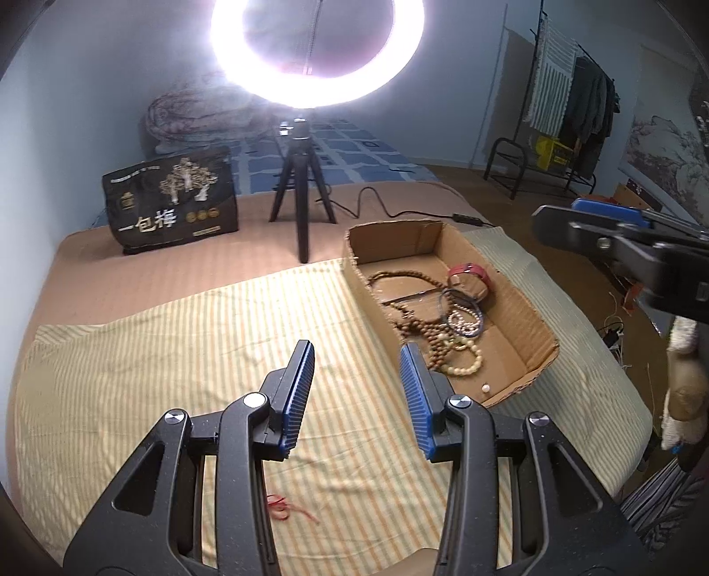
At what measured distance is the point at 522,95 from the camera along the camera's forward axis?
1.568m

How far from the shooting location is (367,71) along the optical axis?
0.265 metres

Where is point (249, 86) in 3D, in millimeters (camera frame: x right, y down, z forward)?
(-133, -242, 260)

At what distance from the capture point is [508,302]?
0.304m

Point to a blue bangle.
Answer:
(460, 310)

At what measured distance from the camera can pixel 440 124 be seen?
166.0 cm

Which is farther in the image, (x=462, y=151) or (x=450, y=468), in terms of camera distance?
(x=462, y=151)

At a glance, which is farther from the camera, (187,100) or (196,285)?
(187,100)

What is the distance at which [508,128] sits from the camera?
1775mm

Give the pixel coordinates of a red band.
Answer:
(469,274)

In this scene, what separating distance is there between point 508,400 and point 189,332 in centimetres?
36.9

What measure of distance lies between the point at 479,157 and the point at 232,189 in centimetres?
214.7

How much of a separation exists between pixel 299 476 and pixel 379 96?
71.26 inches

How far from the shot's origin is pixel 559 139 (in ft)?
5.127

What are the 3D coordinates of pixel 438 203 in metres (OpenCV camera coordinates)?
(0.190, -0.174, 0.585)

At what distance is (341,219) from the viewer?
0.490 meters

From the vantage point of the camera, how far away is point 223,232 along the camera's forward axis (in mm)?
419

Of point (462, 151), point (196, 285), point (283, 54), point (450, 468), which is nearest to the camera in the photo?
point (450, 468)

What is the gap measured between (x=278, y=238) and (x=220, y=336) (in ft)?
0.664
